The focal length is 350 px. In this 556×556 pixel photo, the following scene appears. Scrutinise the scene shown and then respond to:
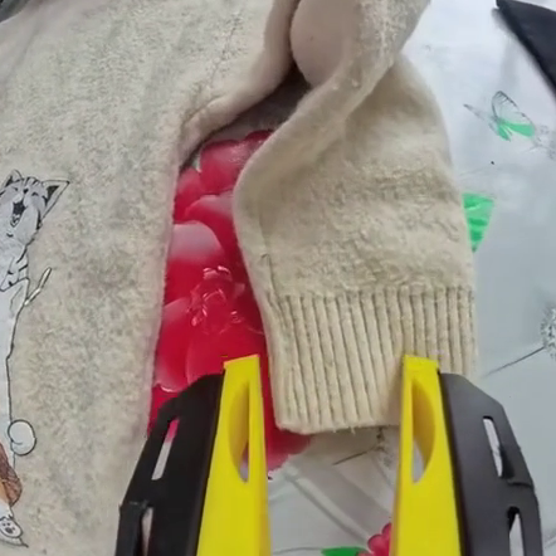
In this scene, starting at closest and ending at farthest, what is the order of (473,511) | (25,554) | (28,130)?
(473,511), (25,554), (28,130)

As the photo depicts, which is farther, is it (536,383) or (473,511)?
(536,383)

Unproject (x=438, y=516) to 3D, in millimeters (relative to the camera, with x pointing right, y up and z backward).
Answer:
(33, -46, -55)

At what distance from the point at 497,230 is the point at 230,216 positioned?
0.499 feet

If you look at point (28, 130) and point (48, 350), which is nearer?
point (48, 350)

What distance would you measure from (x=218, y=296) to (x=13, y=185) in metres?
0.189

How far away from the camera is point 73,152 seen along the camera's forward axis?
22.1 centimetres

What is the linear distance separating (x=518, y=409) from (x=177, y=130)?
0.790 ft

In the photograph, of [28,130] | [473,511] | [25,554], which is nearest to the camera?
[473,511]

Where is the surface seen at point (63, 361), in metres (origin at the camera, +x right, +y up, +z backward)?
(-0.122, -0.040, -0.176)

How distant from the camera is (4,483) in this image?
15.9 centimetres

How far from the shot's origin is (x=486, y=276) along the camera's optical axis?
173mm

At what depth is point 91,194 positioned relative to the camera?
204 millimetres

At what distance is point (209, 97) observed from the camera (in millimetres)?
210

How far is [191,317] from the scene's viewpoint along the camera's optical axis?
0.188m

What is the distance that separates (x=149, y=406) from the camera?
6.57 inches

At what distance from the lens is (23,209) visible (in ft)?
0.708

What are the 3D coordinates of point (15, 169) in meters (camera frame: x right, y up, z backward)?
(-0.199, 0.095, -0.230)

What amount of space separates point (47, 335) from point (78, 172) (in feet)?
0.345

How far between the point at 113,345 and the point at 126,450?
0.175 feet

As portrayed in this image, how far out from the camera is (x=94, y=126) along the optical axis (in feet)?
0.738
